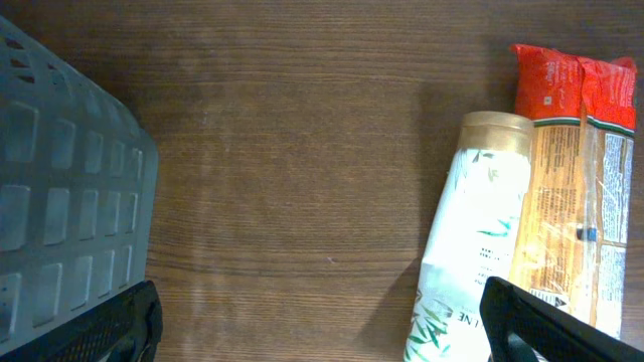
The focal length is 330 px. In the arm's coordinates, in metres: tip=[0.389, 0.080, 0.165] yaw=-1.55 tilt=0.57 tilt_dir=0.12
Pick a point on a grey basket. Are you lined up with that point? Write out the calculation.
Grey basket: pixel (78, 159)
Spot straight below the gripper: (335, 246)
Gap right in the picture: about -0.131 m
Gap up in the picture: about 0.053 m
Picture right, in the arm's axes = (cos(yaw), sin(yaw)) = (cos(-1.55), sin(-1.55)) = (0.021, -1.000)
Picture up, in the arm's axes = (-sin(yaw), cos(yaw)) = (1.000, 0.021)
Move = gap right * picture right + gap up * picture up = -0.131 * (0.021, -1.000) + 0.053 * (1.000, 0.021) = (0.050, 0.132) m
Goal = tip + move = (0.389, 0.080) + (0.050, 0.132) = (0.439, 0.212) m
Length of the move = sqrt(0.050^2 + 0.132^2) = 0.141 m
Lined up (within 0.02 m)? 0.141 >= 0.02, so no
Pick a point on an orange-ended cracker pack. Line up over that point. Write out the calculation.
Orange-ended cracker pack: pixel (576, 88)
Spot straight below the gripper: (335, 246)
Gap right in the picture: about 0.171 m
Gap up in the picture: about 0.114 m
Picture right, in the arm's axes = (cos(yaw), sin(yaw)) = (cos(-1.55), sin(-1.55)) = (0.021, -1.000)
Picture up, in the arm's axes = (-sin(yaw), cos(yaw)) = (1.000, 0.021)
Move = gap right * picture right + gap up * picture up = 0.171 * (0.021, -1.000) + 0.114 * (1.000, 0.021) = (0.118, -0.169) m
Goal = tip + move = (0.389, 0.080) + (0.118, -0.169) = (0.507, -0.089) m
Length of the move = sqrt(0.118^2 + (-0.169)^2) = 0.206 m
Lined up already (within 0.02 m)? 0.206 >= 0.02, so no
